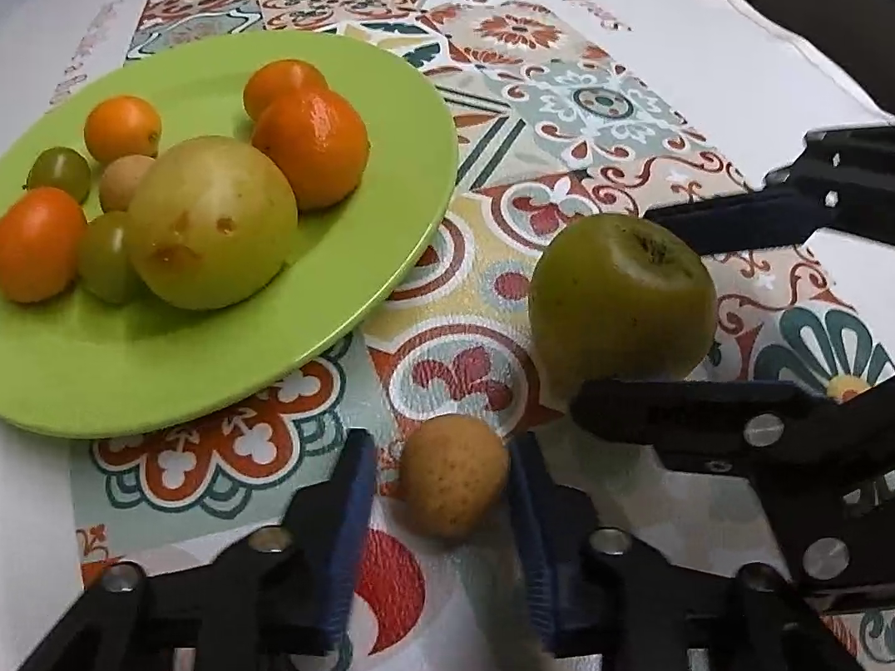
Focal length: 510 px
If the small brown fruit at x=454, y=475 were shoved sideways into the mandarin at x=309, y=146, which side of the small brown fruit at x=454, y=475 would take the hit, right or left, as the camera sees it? Left.
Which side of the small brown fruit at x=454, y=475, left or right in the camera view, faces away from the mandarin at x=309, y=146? Right.
